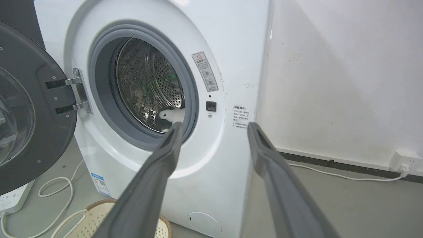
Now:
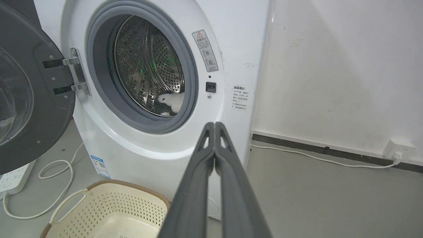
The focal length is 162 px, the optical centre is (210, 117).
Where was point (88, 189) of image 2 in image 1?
[87, 209]
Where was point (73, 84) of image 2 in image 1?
[75, 103]
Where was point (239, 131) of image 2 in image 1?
[240, 151]
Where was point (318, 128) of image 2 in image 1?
[321, 141]
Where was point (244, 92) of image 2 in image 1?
[245, 111]
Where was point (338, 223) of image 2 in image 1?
out of view
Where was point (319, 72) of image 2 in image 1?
[319, 85]
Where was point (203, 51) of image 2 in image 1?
[202, 72]
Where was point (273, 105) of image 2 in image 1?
[275, 119]
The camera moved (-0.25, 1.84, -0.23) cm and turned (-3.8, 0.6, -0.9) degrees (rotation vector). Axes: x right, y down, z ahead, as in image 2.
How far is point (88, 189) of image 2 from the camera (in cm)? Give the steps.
Same point in image 1: (87, 209)
Lens distortion: small
Without the rotation = (87, 209) rotated by (3.8, -0.6, 0.9) degrees = (87, 194)
Disparity in y = 194 - 189 = 5 px, too small to triangulate
Depth by eye ~ 49.9 cm
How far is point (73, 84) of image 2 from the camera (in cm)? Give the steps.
Same point in image 1: (75, 103)
Lens distortion: small
Without the rotation = (75, 103) rotated by (3.8, -0.6, 0.9) degrees = (71, 90)
Disparity in y = 90 - 84 = 6 px, too small to triangulate
Depth by eye ~ 47.8 cm
